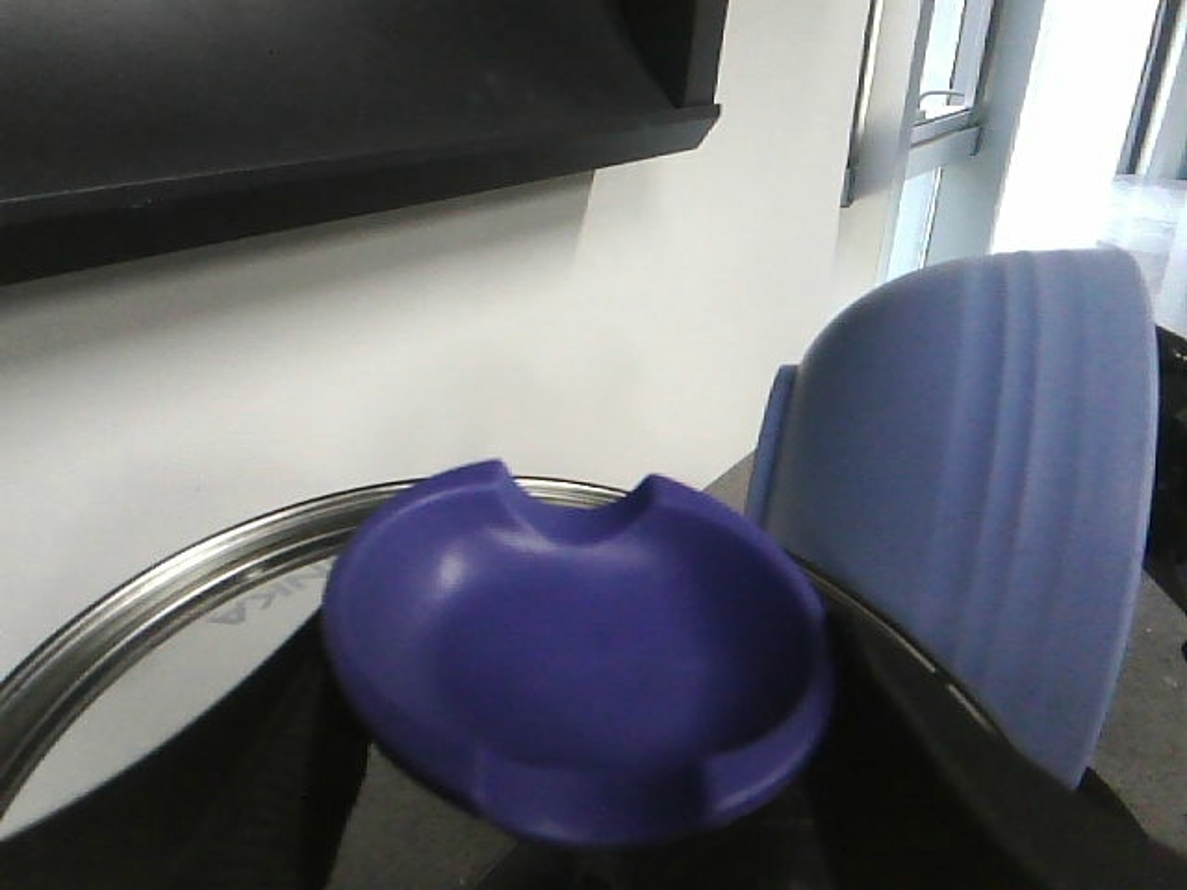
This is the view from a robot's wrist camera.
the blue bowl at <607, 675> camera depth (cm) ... 10.9
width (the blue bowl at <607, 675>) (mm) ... 56
